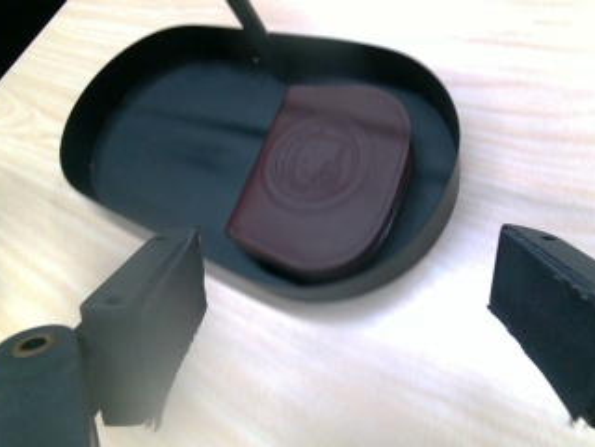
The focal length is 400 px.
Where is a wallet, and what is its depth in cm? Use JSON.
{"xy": [322, 183], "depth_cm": 20.8}
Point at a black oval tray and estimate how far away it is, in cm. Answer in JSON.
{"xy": [86, 120], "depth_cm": 32.4}
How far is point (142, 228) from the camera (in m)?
0.277
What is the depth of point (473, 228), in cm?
20.1
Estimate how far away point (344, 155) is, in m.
0.210
